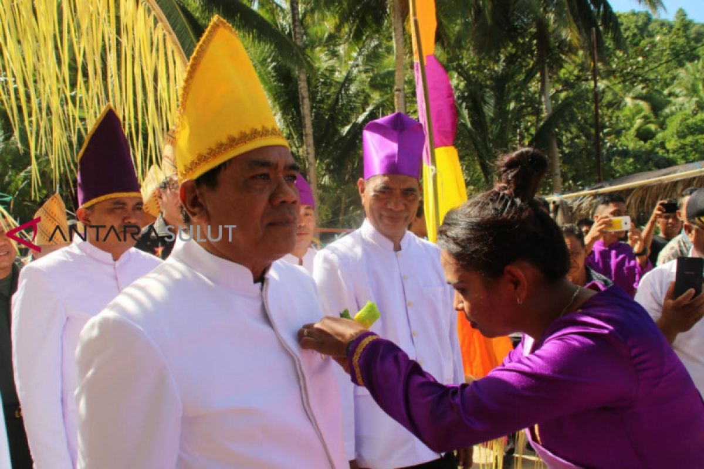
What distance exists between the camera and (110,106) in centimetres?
262

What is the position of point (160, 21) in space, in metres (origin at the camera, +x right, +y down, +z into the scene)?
(-0.81, -0.90, 2.57)

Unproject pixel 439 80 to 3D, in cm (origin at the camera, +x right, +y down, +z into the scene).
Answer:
(64, -112, 443)

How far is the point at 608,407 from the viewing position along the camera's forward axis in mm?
1577

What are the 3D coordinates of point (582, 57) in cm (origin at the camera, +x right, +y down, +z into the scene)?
(811, -625, 2147)

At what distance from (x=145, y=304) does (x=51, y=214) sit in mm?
3405

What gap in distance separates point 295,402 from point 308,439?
10 centimetres

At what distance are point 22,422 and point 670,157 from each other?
72.2ft

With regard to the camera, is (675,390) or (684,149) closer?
(675,390)

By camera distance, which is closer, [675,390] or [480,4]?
[675,390]

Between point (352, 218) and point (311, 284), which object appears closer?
point (311, 284)

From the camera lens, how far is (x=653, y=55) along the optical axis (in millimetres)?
27531

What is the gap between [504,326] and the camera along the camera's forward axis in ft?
5.97

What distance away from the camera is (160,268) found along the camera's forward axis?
65.2 inches

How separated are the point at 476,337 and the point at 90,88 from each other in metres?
2.63

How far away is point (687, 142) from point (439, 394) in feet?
74.5

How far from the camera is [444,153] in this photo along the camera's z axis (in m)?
4.27

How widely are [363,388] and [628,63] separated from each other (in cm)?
2363

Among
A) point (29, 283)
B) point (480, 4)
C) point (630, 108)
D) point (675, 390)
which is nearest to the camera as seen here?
point (675, 390)

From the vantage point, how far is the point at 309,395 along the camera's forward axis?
5.39 feet

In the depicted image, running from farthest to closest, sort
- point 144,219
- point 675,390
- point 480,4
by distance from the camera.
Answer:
point 480,4, point 144,219, point 675,390

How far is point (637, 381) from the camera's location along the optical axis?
154 centimetres

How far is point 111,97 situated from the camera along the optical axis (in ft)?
7.63
